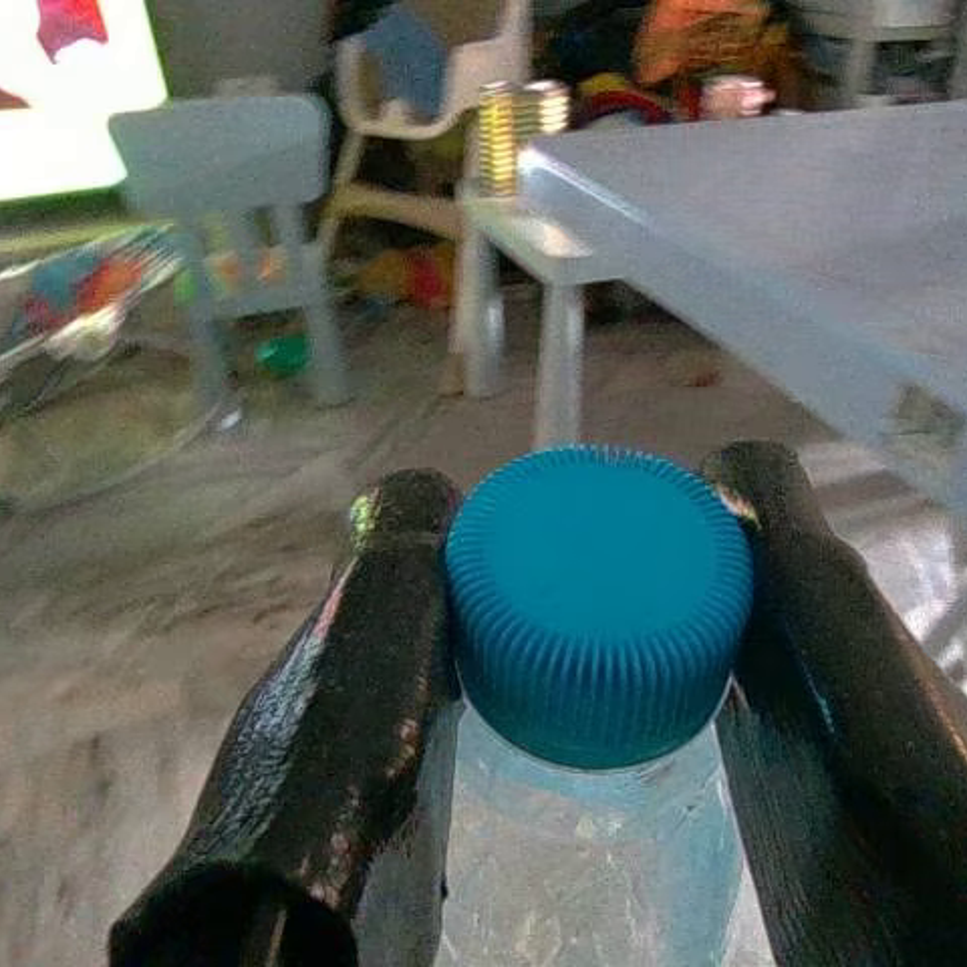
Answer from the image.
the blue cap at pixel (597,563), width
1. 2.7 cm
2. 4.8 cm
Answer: 1.
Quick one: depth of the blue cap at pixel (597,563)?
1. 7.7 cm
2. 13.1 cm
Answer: 1.
